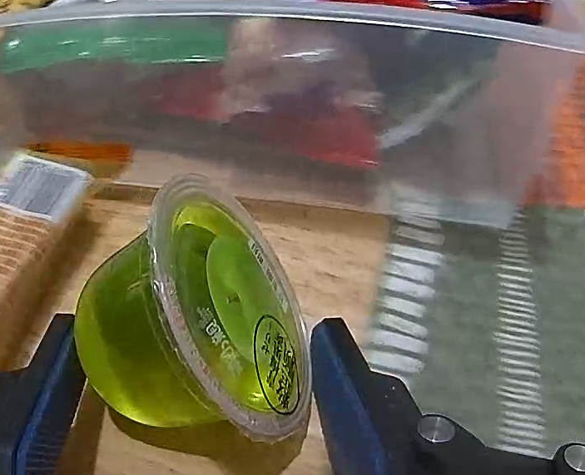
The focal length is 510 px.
Depth of the spot at pixel <437, 308> from the viewer? About 13.8 centimetres from the camera.
How far are the spot at pixel <308, 147> and the spot at pixel <207, 146> from each other? Around 3.0 centimetres.
Is a jelly cup in the frame? yes
